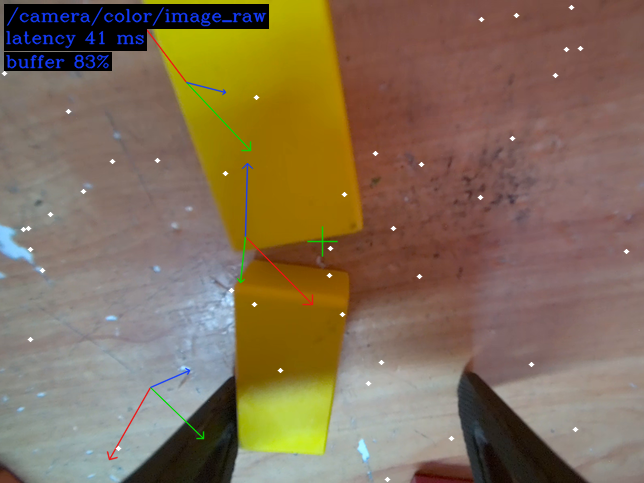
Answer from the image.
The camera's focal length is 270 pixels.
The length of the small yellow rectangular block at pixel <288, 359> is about 5.7 cm.
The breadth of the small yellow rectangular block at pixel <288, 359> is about 2.8 cm.
